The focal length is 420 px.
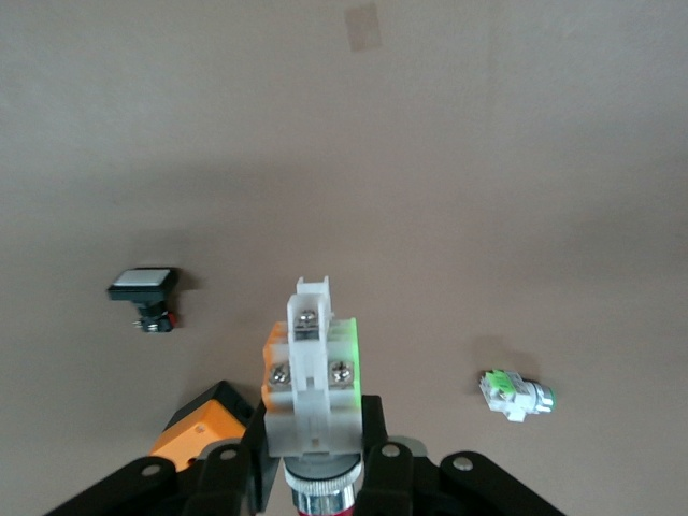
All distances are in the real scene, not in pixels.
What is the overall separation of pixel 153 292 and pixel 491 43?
0.34m

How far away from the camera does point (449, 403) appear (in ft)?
1.38

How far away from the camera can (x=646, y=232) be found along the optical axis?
351 mm

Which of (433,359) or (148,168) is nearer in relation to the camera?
(148,168)

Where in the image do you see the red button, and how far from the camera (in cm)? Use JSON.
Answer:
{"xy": [311, 370], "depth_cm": 12.6}

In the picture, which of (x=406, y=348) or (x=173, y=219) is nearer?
(x=173, y=219)

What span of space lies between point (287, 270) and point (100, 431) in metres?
0.29

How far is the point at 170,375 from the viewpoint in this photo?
42.3cm

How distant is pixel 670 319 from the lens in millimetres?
378

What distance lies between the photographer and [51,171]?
353 mm

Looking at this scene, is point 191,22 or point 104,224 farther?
point 104,224

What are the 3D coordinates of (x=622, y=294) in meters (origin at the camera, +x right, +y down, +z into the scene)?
(0.248, 0.028, 0.371)

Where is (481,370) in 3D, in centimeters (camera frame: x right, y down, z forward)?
(13.0, 10.5, 40.5)

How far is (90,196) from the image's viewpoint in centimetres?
36.0

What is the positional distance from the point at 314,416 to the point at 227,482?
33mm

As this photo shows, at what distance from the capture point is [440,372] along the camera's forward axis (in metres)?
0.41

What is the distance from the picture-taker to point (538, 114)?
32.1 cm

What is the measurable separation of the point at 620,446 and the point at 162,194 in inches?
20.32
